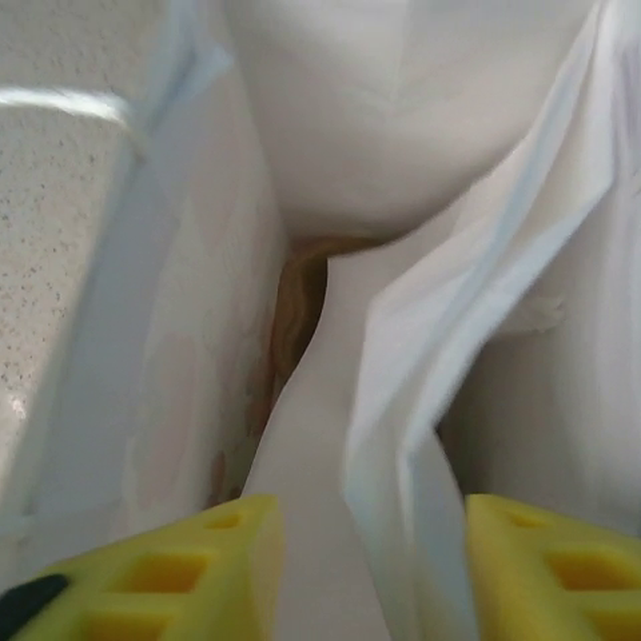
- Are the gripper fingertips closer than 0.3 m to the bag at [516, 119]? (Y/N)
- Y
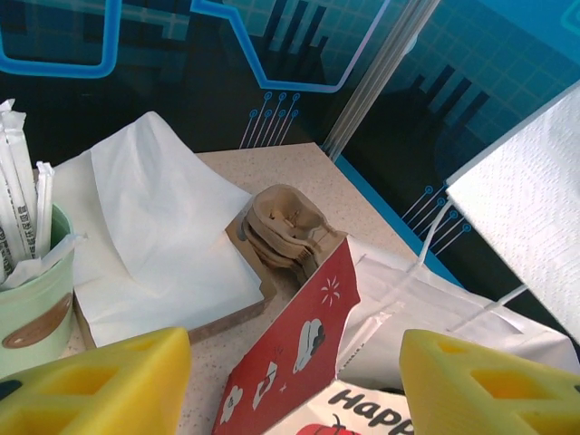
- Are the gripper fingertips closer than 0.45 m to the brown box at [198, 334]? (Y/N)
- Y
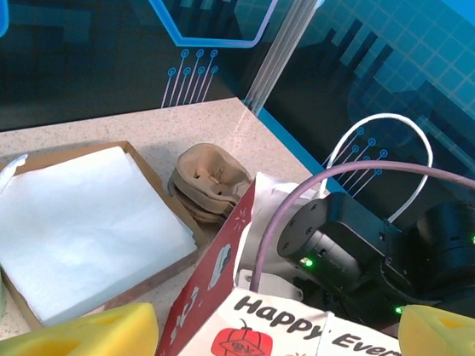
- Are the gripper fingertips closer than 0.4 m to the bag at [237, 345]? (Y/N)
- Y
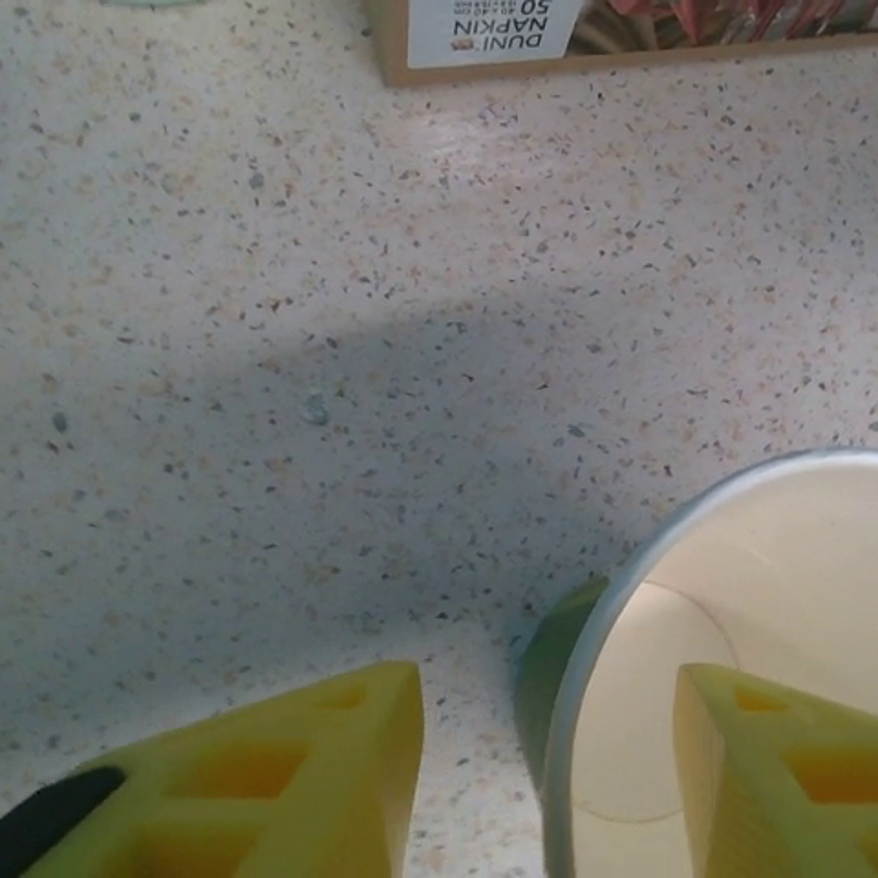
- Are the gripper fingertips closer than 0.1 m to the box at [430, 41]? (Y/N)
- N
